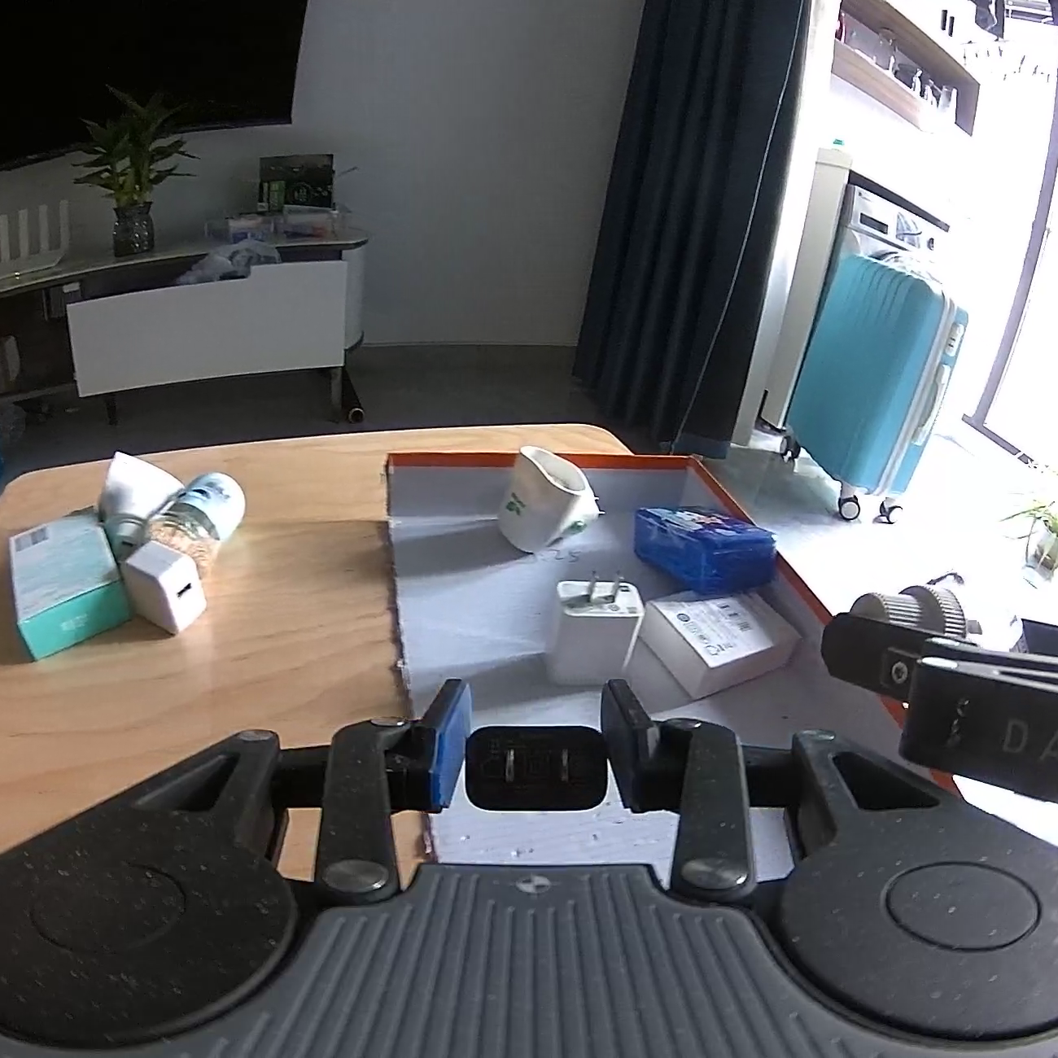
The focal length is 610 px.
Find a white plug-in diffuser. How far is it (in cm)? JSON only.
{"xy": [541, 509], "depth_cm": 34.4}
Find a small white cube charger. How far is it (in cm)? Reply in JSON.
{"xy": [167, 595], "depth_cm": 25.8}
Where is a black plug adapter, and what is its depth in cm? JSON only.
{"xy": [537, 770], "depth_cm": 12.8}
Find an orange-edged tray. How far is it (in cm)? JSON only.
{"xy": [460, 603], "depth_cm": 32.6}
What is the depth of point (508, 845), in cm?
21.6
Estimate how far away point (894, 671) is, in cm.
11.4
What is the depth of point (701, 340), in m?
1.154
